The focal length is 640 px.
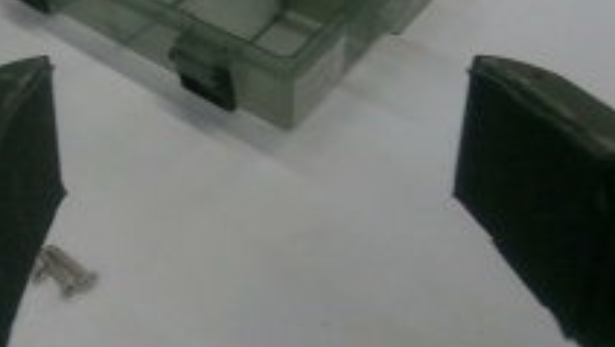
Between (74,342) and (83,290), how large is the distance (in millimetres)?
18

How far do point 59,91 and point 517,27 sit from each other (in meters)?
0.21

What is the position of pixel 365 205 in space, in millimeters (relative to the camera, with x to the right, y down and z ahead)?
(20, 11, 235)

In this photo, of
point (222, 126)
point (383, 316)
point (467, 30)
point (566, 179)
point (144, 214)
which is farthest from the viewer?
point (467, 30)

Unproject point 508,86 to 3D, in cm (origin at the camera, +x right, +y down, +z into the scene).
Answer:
(2.8, -1.3, 9.4)

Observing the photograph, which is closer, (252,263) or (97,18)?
(252,263)

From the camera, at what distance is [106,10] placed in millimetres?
264

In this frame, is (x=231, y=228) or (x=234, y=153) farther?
(x=234, y=153)

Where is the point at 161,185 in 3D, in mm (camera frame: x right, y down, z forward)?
(-56, 4, 238)

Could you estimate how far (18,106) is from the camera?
8.1cm

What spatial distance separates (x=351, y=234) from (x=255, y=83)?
2.62 inches

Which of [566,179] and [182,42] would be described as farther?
[182,42]

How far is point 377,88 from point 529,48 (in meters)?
0.07

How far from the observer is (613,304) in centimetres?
8.2

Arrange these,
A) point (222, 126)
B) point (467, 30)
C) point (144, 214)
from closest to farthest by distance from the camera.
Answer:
point (144, 214)
point (222, 126)
point (467, 30)

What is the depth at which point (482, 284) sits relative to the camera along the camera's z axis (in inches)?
8.58

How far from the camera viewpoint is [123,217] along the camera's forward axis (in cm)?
22.9

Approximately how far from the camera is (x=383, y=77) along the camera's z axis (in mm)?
276

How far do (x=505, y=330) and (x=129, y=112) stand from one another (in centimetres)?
16.2

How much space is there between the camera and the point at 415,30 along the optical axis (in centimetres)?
29.4

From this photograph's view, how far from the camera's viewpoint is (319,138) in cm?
25.4

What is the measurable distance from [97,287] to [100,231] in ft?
0.07

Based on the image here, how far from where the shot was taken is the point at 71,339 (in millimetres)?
200
